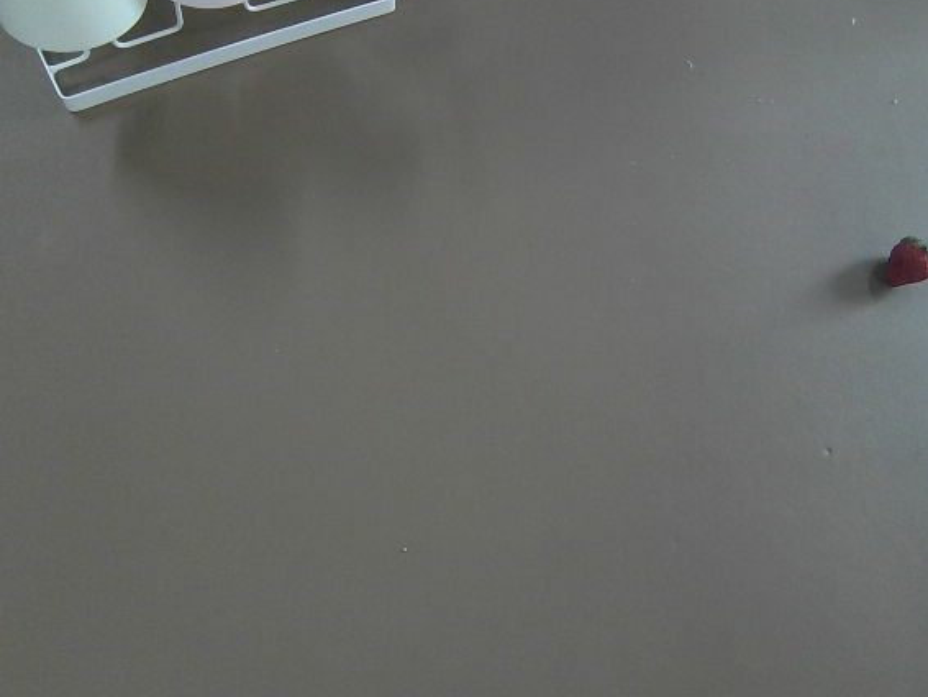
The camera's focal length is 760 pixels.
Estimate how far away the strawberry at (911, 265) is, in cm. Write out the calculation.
Actual span ≈ 3.3 cm
Endpoints: (911, 236), (911, 282)
Apparent span = 282 - 236 = 46 px
Distance = focal length · actual span / apparent span = 760 · 3.3 / 46 = 54.5 cm
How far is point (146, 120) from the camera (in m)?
0.49
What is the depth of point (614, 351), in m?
0.50
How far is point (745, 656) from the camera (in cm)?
44.7
